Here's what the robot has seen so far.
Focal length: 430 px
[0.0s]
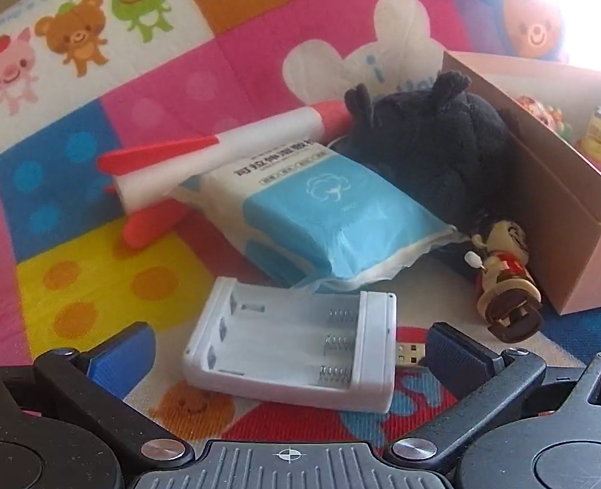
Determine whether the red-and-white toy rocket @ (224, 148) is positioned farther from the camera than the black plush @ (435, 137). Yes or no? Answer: Yes
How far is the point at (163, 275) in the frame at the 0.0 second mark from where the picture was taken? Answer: Roughly 205 mm
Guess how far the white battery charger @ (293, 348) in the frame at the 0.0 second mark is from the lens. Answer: Roughly 159 mm
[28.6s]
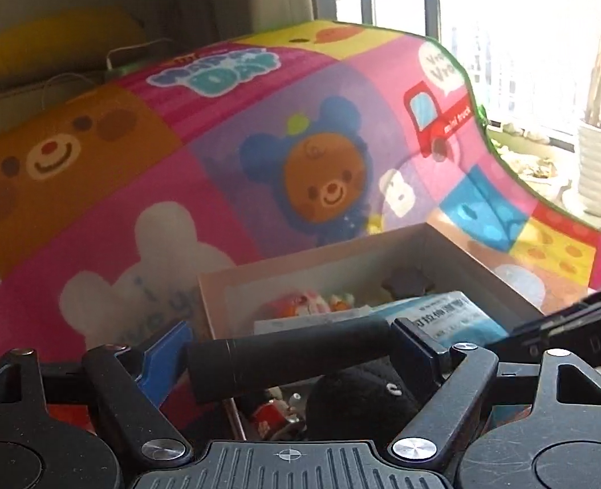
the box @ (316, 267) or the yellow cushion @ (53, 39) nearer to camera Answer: The box
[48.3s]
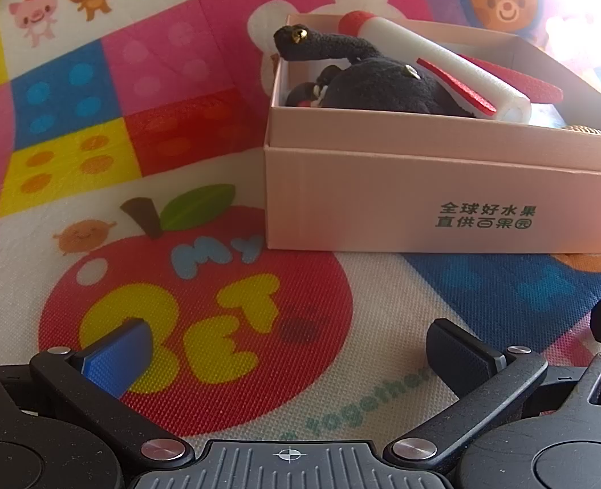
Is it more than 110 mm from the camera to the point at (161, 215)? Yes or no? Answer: Yes
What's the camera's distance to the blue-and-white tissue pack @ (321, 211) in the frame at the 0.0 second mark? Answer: Roughly 170 mm
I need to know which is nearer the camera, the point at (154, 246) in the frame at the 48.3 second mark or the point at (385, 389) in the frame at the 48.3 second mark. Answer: The point at (385, 389) in the frame at the 48.3 second mark
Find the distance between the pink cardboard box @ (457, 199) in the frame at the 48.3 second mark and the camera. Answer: Roughly 171 mm
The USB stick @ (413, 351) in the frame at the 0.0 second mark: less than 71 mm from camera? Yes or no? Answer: No
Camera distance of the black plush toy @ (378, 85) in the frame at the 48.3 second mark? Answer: Roughly 180 mm
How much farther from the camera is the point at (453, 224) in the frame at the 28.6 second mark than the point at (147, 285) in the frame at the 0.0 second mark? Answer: 247 mm
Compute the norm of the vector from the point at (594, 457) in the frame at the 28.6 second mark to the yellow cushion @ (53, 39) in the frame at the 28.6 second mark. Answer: Roughly 944 mm
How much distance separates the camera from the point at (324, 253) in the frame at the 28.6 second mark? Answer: Roughly 328 mm
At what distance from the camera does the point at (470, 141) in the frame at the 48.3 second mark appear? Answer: Roughly 155 mm
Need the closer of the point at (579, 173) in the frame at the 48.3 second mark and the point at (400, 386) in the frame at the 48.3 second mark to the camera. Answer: The point at (400, 386) in the frame at the 48.3 second mark
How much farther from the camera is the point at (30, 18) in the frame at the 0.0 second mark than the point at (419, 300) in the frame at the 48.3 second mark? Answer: 78 mm
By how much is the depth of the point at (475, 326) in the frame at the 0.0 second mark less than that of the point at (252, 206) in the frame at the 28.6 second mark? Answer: 180 mm
